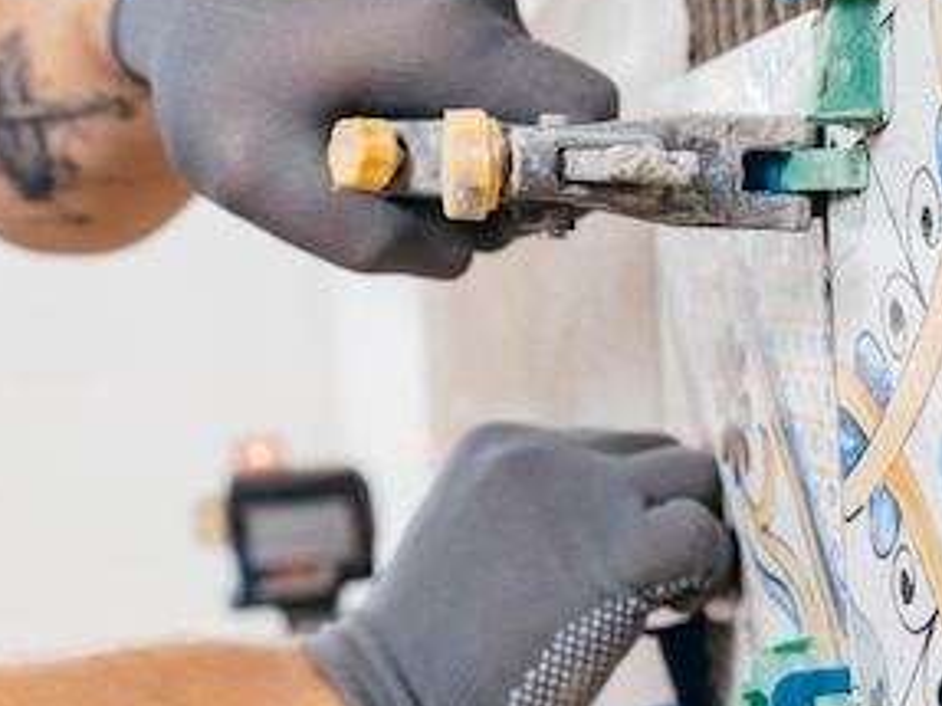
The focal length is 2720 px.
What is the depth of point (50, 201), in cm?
119.4
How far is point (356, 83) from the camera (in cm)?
91.3
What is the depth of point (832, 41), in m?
0.788
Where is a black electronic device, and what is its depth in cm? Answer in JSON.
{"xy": [300, 536], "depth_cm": 165.8}
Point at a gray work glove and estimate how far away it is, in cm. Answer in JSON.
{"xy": [323, 64], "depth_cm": 91.5}
